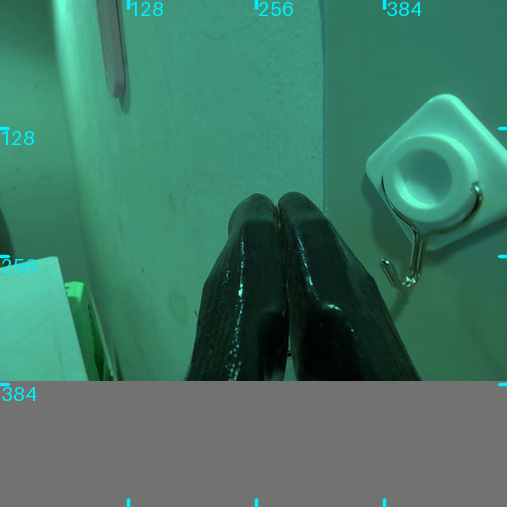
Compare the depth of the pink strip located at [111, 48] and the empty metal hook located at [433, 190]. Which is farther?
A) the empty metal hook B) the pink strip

B

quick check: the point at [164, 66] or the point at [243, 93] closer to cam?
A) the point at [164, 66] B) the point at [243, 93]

B

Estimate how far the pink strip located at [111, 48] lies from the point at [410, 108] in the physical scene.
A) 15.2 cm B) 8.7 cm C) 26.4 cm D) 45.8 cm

D

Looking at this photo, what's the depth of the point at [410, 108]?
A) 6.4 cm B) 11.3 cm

B

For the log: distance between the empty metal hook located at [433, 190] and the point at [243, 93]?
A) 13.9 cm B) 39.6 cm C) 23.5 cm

A

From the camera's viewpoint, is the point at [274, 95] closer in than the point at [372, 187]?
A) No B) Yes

A

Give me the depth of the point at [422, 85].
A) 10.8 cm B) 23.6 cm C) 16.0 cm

A

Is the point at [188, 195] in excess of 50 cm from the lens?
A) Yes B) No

B

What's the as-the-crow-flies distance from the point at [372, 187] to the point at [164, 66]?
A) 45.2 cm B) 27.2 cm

B

